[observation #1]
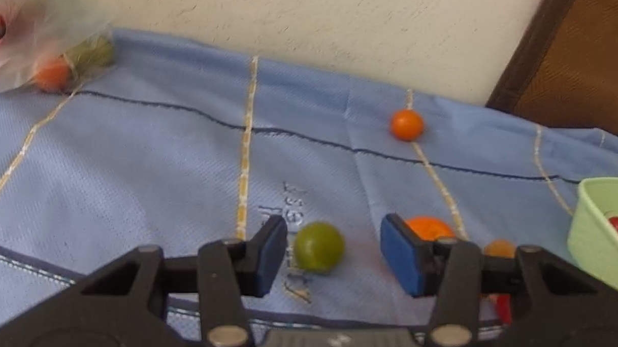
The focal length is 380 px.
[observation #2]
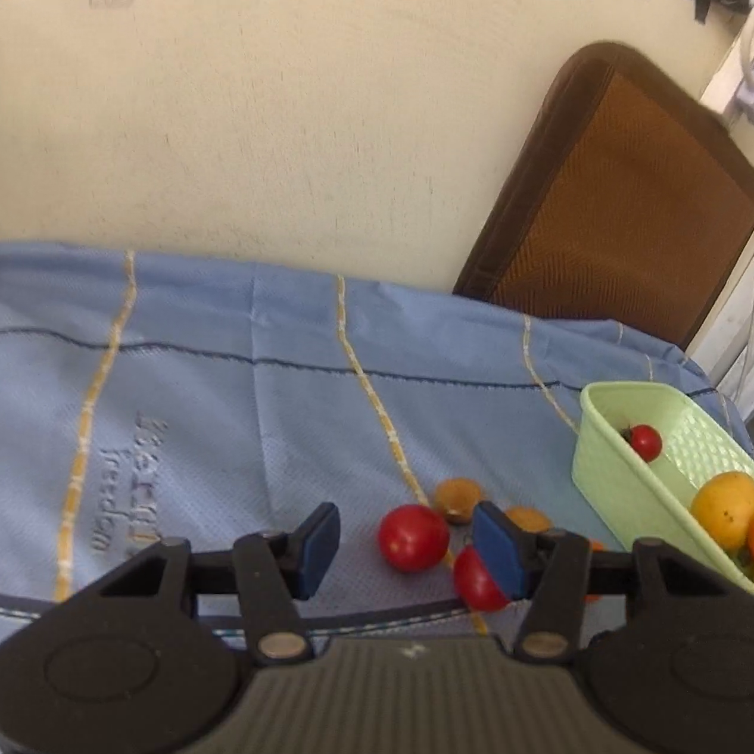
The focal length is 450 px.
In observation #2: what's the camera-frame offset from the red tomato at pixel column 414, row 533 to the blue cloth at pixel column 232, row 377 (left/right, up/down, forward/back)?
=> 0.101 m to the left, 0.065 m up, 0.067 m forward
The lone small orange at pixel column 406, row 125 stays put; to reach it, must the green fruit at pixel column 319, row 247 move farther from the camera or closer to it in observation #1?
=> Farther
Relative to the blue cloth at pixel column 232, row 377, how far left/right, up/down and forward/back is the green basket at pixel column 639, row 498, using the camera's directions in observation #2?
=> 0.222 m to the right, 0.066 m down, 0.019 m back
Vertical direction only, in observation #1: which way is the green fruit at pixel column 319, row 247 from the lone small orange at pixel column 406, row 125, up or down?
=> Down
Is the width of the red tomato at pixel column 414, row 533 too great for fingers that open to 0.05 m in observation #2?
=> No
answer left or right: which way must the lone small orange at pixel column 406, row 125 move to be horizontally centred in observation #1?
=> Left
